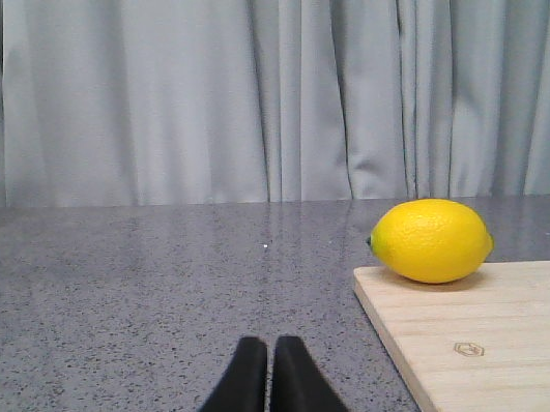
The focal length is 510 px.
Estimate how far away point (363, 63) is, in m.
0.699
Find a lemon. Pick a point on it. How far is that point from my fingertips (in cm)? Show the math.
Where the fingertips would meet: at (269, 372), depth ≈ 11.6 cm
Lemon: at (432, 239), depth ≈ 36.5 cm
Forward = object depth - fingertip depth = 36.5 - 11.6 = 24.9 cm
Right of the fingertips ≈ 11.6 cm
Down from the fingertips ≈ -2.4 cm
Distance = sqrt(forward^2 + right^2 + down^2) = sqrt(24.9^2 + 11.6^2 + (-2.4)^2) = 27.6 cm
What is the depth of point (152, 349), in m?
0.345
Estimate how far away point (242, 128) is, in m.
0.712
